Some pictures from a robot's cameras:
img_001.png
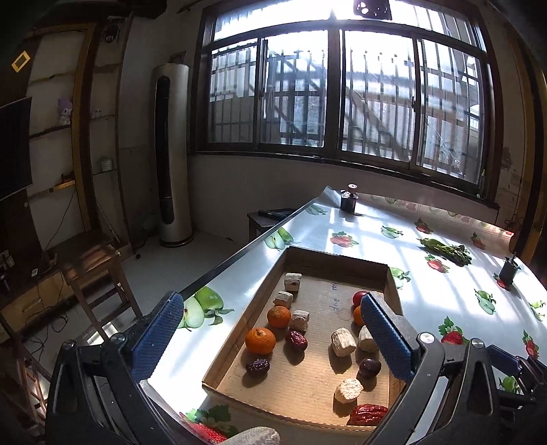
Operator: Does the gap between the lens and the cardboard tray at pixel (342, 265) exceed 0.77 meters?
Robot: no
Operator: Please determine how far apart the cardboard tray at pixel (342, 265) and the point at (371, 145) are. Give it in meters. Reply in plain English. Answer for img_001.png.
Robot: The distance of the cardboard tray at pixel (342, 265) from the point at (371, 145) is about 1.285 meters.
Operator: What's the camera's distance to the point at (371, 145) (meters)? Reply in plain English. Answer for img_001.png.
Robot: Looking through the camera, the point at (371, 145) is about 1.302 meters away.
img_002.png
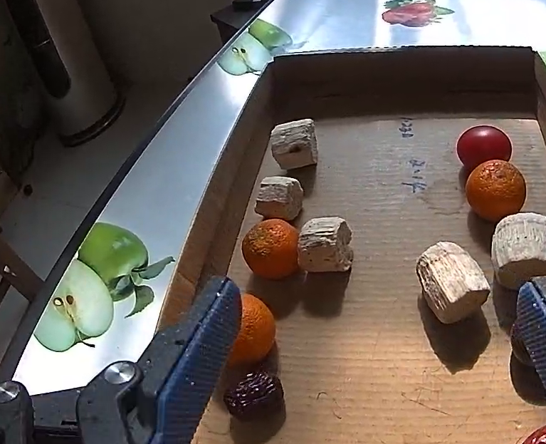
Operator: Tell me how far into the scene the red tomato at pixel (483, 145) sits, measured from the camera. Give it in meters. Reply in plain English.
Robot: The red tomato at pixel (483, 145) lies at roughly 0.221 meters from the camera.
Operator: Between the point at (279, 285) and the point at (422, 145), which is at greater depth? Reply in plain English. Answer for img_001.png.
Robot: Of the point at (279, 285) and the point at (422, 145), the one with the larger depth is the point at (422, 145).
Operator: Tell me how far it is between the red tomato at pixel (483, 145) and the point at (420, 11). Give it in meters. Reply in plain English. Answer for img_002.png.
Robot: In the real scene, the red tomato at pixel (483, 145) and the point at (420, 11) are separated by 0.248 meters, point to point.
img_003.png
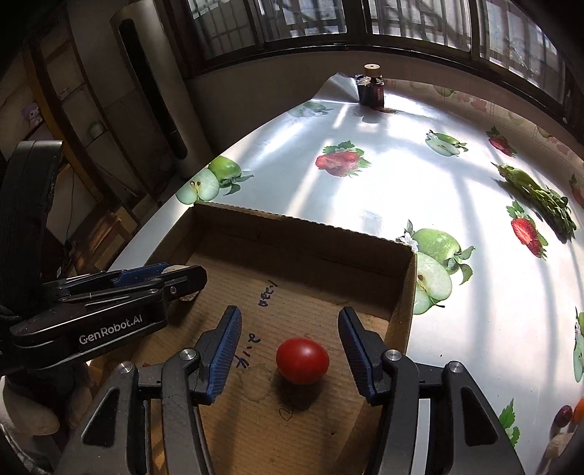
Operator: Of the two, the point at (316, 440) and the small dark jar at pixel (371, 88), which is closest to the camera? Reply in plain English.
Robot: For the point at (316, 440) versus the small dark jar at pixel (371, 88), closer to the camera is the point at (316, 440).
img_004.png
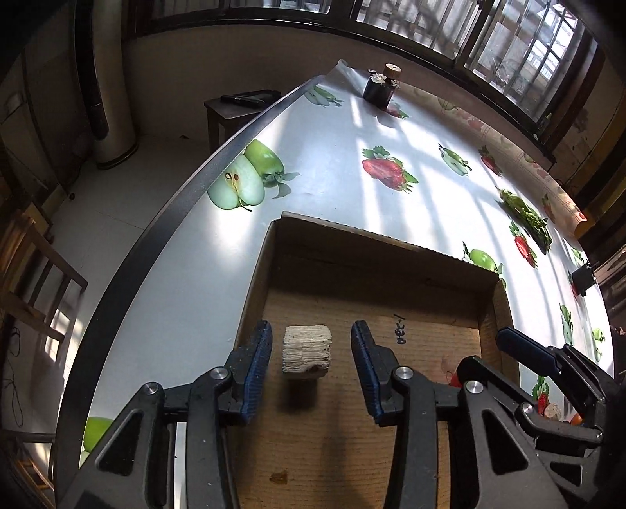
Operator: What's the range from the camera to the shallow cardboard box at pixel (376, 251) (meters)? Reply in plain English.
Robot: In camera coordinates, the shallow cardboard box at pixel (376, 251) has a depth of 0.161 meters.
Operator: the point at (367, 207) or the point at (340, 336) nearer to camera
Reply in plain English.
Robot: Between the point at (367, 207) and the point at (340, 336), the one that comes first in depth is the point at (340, 336).
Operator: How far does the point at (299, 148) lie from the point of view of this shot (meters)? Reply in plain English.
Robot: The estimated depth of the point at (299, 148) from the camera is 0.243 meters.
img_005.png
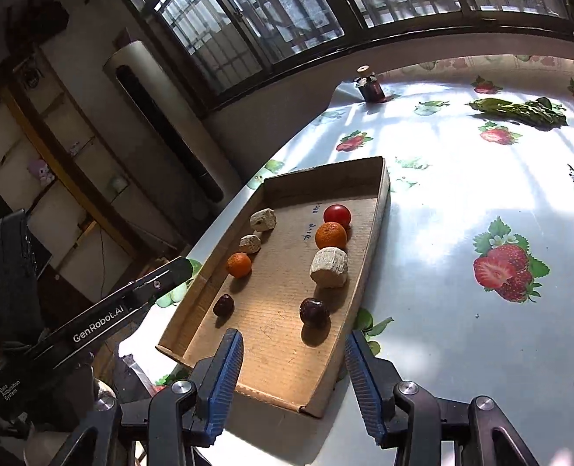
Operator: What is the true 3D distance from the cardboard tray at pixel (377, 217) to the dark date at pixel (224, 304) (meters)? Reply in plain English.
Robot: Between the cardboard tray at pixel (377, 217) and the dark date at pixel (224, 304), the distance is 0.189 meters.
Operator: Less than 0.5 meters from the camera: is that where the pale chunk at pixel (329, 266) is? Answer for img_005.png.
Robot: yes
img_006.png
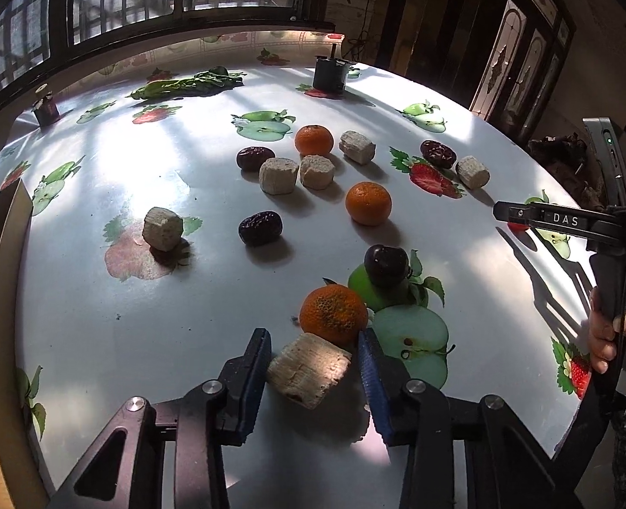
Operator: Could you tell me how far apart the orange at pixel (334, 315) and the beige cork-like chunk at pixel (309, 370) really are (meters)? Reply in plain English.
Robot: As the crow flies, the orange at pixel (334, 315) to the beige cork-like chunk at pixel (309, 370) is 0.030 meters.
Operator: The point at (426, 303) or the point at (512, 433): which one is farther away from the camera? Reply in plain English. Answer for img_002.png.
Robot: Given the point at (426, 303) and the point at (512, 433), the farther one from the lens is the point at (426, 303).
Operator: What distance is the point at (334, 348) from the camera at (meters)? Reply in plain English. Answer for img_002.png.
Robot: The scene depth at the point at (334, 348) is 0.199 meters.
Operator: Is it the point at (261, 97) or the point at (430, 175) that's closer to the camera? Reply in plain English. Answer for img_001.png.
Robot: Between the point at (261, 97) and the point at (430, 175), the one more in the foreground is the point at (430, 175).
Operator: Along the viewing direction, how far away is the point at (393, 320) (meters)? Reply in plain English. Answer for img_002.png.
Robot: Along the camera's viewing axis, the point at (393, 320) is 0.199 meters out.
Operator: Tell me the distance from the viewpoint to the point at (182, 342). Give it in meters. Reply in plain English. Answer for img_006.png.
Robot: The camera sees the point at (182, 342) at a depth of 0.119 meters.
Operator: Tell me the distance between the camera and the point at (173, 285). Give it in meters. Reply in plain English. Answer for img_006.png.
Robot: Measured from the camera, the point at (173, 285) is 0.139 meters away.
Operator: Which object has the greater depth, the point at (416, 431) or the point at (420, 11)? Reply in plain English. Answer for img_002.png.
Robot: In terms of distance to the camera, between the point at (416, 431) and the point at (420, 11) the larger belongs to the point at (420, 11).
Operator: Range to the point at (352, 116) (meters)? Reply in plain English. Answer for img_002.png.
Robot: Looking through the camera, the point at (352, 116) is about 0.301 meters away.
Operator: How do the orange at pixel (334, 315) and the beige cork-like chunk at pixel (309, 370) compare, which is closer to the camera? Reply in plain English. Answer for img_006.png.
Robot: Comparing the orange at pixel (334, 315) and the beige cork-like chunk at pixel (309, 370), the smaller distance from the camera belongs to the beige cork-like chunk.
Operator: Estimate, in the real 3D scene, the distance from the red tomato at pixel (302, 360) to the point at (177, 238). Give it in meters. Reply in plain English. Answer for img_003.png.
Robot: The actual distance between the red tomato at pixel (302, 360) and the point at (177, 238) is close to 0.159 meters.
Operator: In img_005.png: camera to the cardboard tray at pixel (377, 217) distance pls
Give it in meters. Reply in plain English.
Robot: The camera sees the cardboard tray at pixel (377, 217) at a depth of 0.253 meters.
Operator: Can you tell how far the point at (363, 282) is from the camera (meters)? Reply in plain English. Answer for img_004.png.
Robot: As far as I can tell, the point at (363, 282) is 0.174 meters from the camera.
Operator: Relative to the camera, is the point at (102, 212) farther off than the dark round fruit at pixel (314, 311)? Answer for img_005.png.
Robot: yes
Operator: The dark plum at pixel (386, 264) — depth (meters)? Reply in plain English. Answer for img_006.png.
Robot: Seen from the camera, the dark plum at pixel (386, 264) lies at a depth of 0.145 meters.
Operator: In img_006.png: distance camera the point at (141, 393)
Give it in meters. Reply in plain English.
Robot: The estimated depth of the point at (141, 393) from the camera is 0.098 meters.
